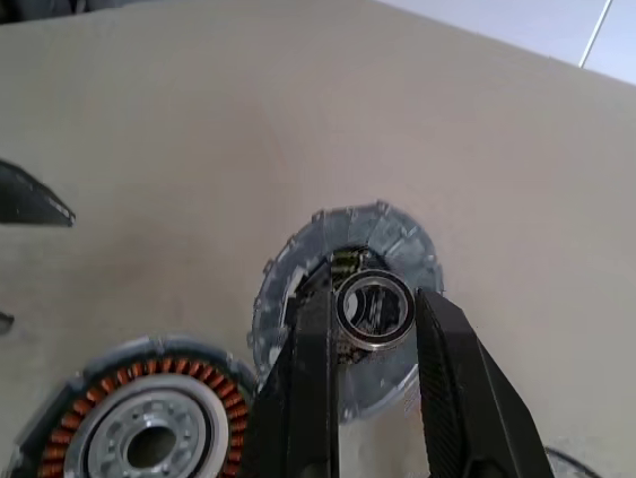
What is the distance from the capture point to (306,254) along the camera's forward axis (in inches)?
4.55

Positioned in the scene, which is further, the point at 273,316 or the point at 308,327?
the point at 273,316

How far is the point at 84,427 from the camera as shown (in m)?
0.159

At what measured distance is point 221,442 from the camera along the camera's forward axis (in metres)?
0.160

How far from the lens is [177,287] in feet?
0.838

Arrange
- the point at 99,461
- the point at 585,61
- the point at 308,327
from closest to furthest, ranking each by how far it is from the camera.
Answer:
1. the point at 308,327
2. the point at 99,461
3. the point at 585,61

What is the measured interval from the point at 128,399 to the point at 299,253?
10.0 centimetres

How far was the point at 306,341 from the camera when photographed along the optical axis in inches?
3.11

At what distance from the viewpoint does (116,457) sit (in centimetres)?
15.4

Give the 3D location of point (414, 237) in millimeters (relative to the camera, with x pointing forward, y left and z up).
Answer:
(113, -25, 0)

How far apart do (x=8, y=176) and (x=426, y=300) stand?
18.9cm

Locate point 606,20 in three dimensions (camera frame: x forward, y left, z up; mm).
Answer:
(547, -365, 276)

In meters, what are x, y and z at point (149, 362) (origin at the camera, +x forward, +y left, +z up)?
(0.178, 0.067, -0.049)

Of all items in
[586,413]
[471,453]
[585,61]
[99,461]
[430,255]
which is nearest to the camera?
[471,453]

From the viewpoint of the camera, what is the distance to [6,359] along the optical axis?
21.3 cm

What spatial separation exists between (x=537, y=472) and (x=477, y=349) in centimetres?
2.2

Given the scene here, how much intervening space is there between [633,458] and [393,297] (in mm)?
169

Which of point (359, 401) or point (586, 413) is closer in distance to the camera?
point (359, 401)

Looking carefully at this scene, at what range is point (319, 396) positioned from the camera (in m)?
0.068

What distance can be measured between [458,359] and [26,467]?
157 millimetres

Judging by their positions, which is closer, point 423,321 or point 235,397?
point 423,321

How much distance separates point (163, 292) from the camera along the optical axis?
252mm
